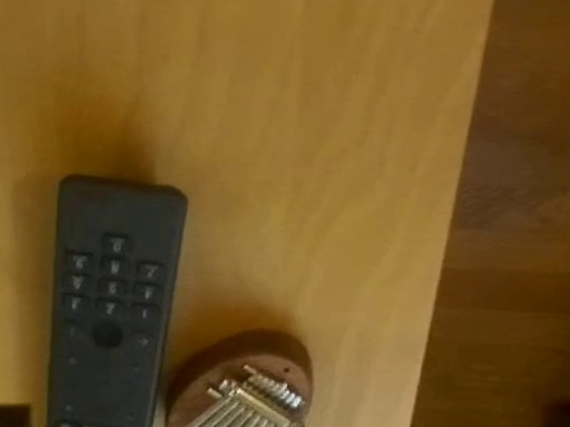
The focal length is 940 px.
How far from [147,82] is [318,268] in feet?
0.32

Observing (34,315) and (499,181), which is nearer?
(34,315)

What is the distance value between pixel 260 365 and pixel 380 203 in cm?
7.6

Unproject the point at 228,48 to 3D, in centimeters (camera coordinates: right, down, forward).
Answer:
(-2.0, -5.5, 32.8)

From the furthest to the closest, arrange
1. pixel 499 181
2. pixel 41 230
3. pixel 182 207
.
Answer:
pixel 499 181
pixel 41 230
pixel 182 207

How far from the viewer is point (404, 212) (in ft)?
1.18

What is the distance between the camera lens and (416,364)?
0.39 meters

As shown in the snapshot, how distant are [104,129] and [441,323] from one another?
1077 millimetres

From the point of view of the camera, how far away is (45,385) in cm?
38.5

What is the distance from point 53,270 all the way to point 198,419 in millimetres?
83

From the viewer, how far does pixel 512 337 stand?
1.37 metres

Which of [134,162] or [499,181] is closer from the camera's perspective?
[134,162]

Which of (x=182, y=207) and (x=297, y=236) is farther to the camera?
(x=297, y=236)

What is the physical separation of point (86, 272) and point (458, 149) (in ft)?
0.45

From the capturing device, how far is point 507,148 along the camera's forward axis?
1.24 metres

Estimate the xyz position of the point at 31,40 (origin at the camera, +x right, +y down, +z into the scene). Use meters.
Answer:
(-0.087, -0.060, 0.322)

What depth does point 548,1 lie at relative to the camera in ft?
3.82

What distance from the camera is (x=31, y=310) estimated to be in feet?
1.21

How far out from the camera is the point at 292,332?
1.247 ft

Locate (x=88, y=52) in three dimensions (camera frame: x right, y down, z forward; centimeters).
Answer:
(-6.8, -5.6, 32.5)

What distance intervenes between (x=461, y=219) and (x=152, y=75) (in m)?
0.99

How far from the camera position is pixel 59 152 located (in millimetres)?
340

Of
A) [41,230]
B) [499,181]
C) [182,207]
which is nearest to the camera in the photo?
[182,207]
